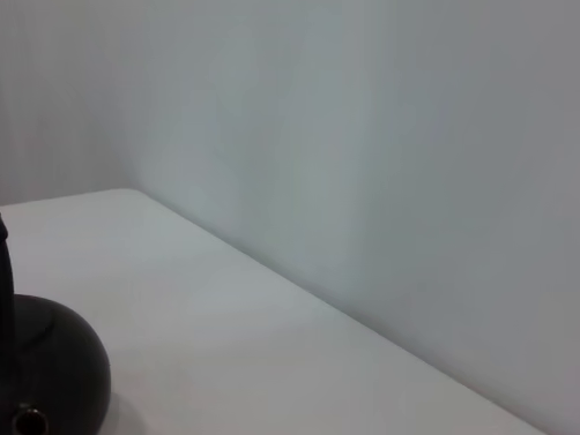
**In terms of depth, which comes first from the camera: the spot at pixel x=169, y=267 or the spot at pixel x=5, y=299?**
spot at pixel x=5, y=299

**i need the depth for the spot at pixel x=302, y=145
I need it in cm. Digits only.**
60.1

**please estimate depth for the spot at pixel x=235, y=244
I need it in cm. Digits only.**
73.5

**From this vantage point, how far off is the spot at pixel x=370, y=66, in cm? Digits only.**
51.3

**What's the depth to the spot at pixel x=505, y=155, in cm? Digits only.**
44.4

